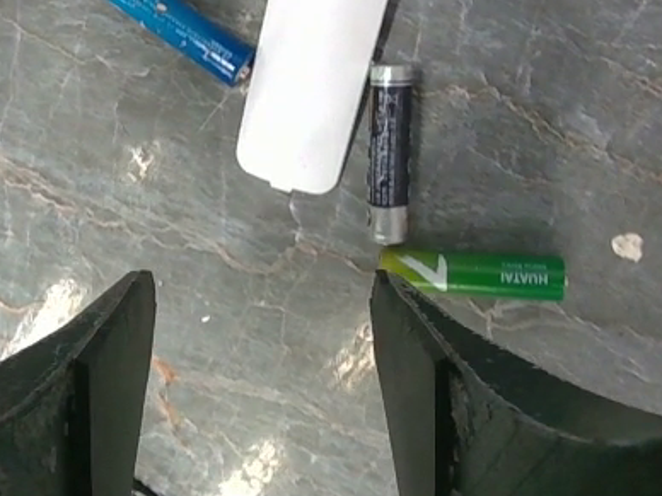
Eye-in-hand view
**I'd like to know which is nearer the camera: the spot at (391,392) or the spot at (367,464). Tell me briefly.**
The spot at (391,392), it seems.

**What's the camera depth reading for the spot at (205,319)? Tell me briefly.**
Looks like 19.0 cm.

**Can you tell if the spot at (166,367) is more than 10 cm away from the camera? Return a boolean.**
true

**Distance, the spot at (367,464) to the spot at (166,367)? Tell me briefly.**
~6.4 cm

**Give the depth of the spot at (621,288) relative to the camera. Tell me briefly.**
16.4 cm from the camera.

